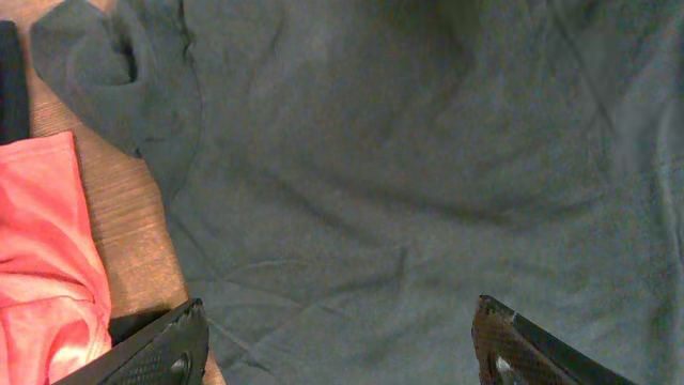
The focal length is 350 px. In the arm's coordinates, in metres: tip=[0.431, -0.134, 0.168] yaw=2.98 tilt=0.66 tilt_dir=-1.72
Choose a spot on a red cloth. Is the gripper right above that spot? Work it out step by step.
Red cloth: at (56, 304)
Going straight down, the gripper lands at: (343, 282)
Offset right in the picture ≈ -0.207 m
Offset up in the picture ≈ -0.018 m
Picture right, in the arm's axes = (cos(yaw), sin(yaw)) = (cos(2.98), sin(2.98)) = (-0.987, 0.161)
Picture up, in the arm's axes = (-sin(yaw), cos(yaw)) = (-0.161, -0.987)
Move = offset right × picture right + offset up × picture up = -0.207 × (-0.987, 0.161) + (-0.018) × (-0.161, -0.987) = (0.207, -0.016) m
New position = tip + move = (0.431, -0.134) + (0.207, -0.016) = (0.638, -0.150) m
Distance to move = √(0.207² + (-0.016)²) = 0.208 m
Lined up (within 0.02 m)? 0.208 ≥ 0.02, so no
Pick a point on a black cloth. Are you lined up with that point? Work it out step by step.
Black cloth: at (412, 153)
Going straight down, the gripper lands at: (343, 282)
Offset right in the picture ≈ 0.055 m
Offset up in the picture ≈ 0.103 m
Picture right, in the arm's axes = (cos(yaw), sin(yaw)) = (cos(2.98), sin(2.98)) = (-0.987, 0.161)
Picture up, in the arm's axes = (-sin(yaw), cos(yaw)) = (-0.161, -0.987)
Move = offset right × picture right + offset up × picture up = 0.055 × (-0.987, 0.161) + 0.103 × (-0.161, -0.987) = (-0.071, -0.093) m
New position = tip + move = (0.431, -0.134) + (-0.071, -0.093) = (0.360, -0.227) m
Distance to move = √((-0.071)² + (-0.093)²) = 0.117 m
Lined up (within 0.02 m)? 0.117 ≥ 0.02, so no
